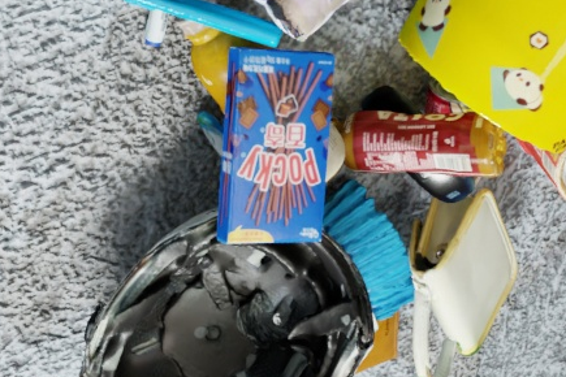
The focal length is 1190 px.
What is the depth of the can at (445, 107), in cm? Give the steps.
Edges: (441, 88), (448, 174)
True span parallel to the image plane: about 8.3 cm
Span in the image = sqrt((448 - 441)^2 + (174 - 88)^2) = 86 px
Depth = focal length * true span / span in the image = 1190 * 8.3 / 86 = 114.8 cm
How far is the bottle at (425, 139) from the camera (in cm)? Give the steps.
Edges: (344, 139), (505, 146)
True span parallel to the image plane: about 14.5 cm
Span in the image = sqrt((505 - 344)^2 + (146 - 139)^2) = 161 px
Depth = focal length * true span / span in the image = 1190 * 14.5 / 161 = 107.2 cm
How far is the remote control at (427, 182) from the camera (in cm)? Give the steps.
Edges: (369, 92), (462, 200)
True span parallel to the image plane: about 13.3 cm
Span in the image = sqrt((462 - 369)^2 + (200 - 92)^2) = 143 px
Depth = focal length * true span / span in the image = 1190 * 13.3 / 143 = 110.7 cm
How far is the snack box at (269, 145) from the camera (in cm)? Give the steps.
Edges: (282, 50), (269, 242)
True span parallel to the image plane: about 15.6 cm
Span in the image = sqrt((282 - 269)^2 + (242 - 50)^2) = 192 px
Depth = focal length * true span / span in the image = 1190 * 15.6 / 192 = 96.7 cm
